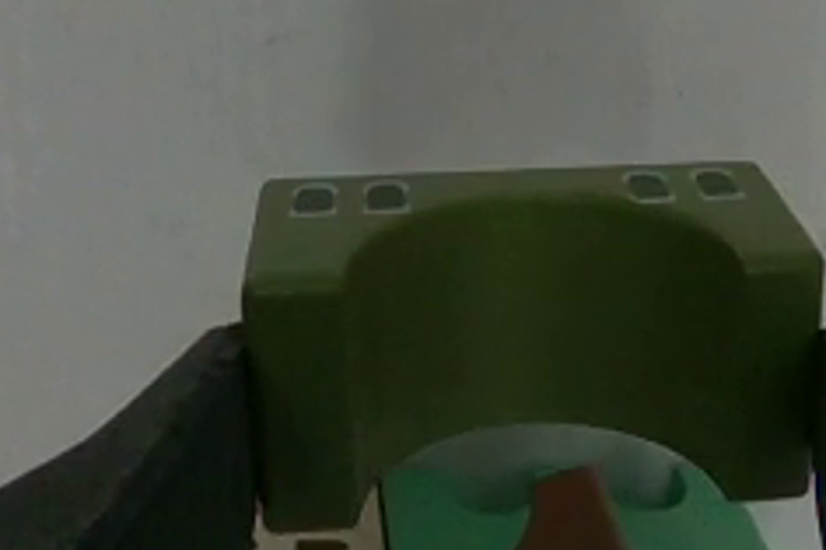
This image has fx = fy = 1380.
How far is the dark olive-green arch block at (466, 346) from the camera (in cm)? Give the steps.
Actual span ≈ 5.8 cm
Edge pixels: (251, 356), (818, 331)
Apparent span = √((818 − 251)² + (356 − 331)²) = 568 px
Distance from the camera = focal length × actual span / apparent span = 1380 × 5.8 / 568 = 14.1 cm
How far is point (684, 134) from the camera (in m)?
0.210
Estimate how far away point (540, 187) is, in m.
0.152
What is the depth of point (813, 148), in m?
0.215
